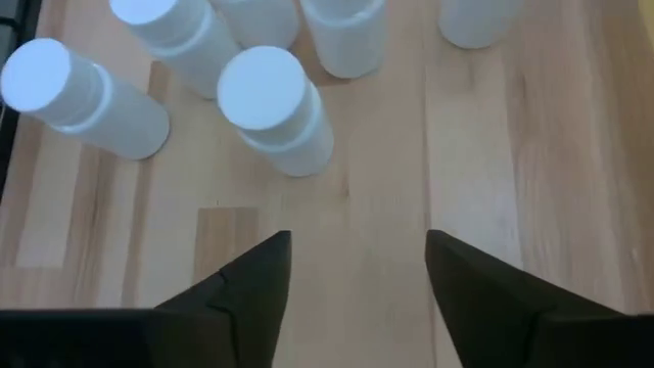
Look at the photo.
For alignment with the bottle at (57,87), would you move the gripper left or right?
left
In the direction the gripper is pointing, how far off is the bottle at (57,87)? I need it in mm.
roughly 53 millimeters
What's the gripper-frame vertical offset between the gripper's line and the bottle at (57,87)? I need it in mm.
46 millimeters up
